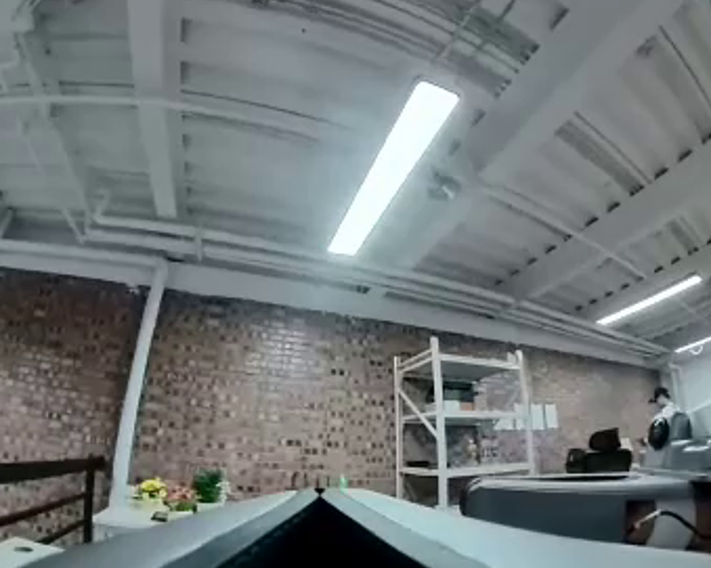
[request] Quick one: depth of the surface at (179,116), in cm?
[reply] Around 166.4 centimetres.
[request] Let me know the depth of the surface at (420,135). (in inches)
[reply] It's about 50.9 inches away.
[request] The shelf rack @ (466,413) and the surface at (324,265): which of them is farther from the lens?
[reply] I think the surface at (324,265).
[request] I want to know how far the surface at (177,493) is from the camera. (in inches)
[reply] Approximately 43.2 inches.
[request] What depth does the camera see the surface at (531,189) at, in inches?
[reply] Close to 91.7 inches.
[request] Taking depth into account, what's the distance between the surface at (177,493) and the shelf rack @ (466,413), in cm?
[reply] About 195.1 centimetres.
